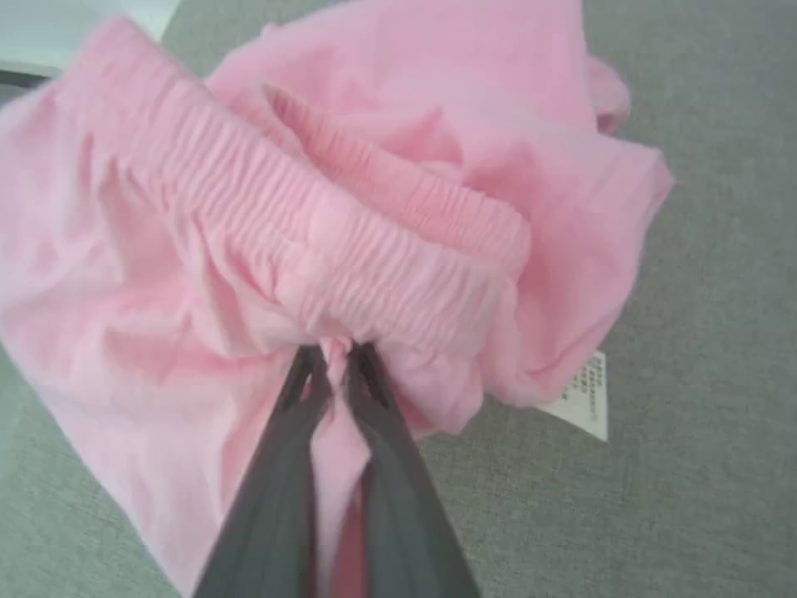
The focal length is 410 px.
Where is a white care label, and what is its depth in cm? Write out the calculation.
Position in the image: (582, 398)
Endpoints: (572, 424), (605, 356)
Apparent size = √((605 - 572)² + (424 - 356)²) = 76 px
Physical size ≈ 3.3 cm
Distance = focal length · physical size / apparent size = 410 · 3.3 / 76 = 17.8 cm
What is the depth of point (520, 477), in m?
0.161
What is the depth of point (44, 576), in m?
0.179
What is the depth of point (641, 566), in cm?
14.6
